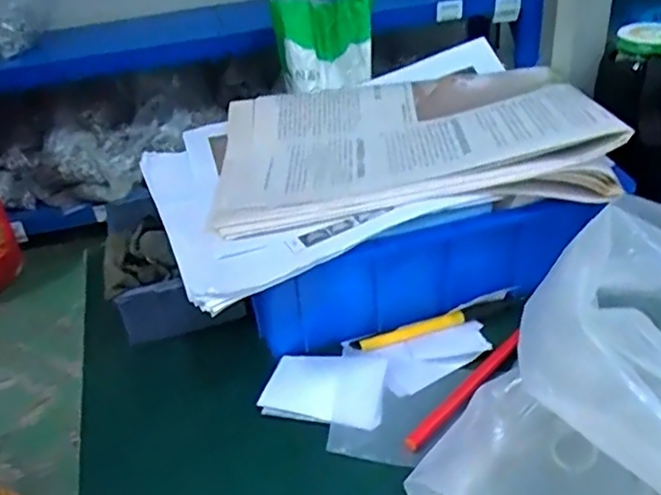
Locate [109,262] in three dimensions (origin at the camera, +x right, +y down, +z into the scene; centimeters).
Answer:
(-16.8, 1.1, 48.2)

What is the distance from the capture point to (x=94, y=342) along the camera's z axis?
46.6 centimetres

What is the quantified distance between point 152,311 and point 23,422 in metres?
1.240

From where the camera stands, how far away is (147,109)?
222.8 centimetres

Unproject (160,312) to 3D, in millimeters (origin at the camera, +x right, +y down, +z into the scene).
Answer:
(-126, 49, 472)

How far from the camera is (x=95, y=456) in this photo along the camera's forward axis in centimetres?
39.0

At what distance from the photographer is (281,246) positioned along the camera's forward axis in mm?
405

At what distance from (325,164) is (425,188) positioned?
0.094 meters

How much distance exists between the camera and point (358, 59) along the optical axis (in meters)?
1.663

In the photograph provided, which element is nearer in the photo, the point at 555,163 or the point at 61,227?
the point at 555,163

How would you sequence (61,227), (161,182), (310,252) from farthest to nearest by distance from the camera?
1. (61,227)
2. (161,182)
3. (310,252)

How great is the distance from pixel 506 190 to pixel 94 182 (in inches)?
82.25

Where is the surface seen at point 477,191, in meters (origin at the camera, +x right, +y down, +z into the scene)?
(0.095, -0.037, 0.413)

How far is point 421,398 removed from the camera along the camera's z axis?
417 mm

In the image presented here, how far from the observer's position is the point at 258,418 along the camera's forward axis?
0.414 m

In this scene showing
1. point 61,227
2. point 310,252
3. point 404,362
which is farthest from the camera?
point 61,227

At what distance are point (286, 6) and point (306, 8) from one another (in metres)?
0.048

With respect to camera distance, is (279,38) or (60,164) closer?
(279,38)

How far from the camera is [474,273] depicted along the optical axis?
45.4 cm

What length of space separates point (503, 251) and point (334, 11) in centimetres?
128.7

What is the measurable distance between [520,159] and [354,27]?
1.309 metres

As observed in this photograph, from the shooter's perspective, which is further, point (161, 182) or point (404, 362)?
point (161, 182)

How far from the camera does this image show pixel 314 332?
451mm
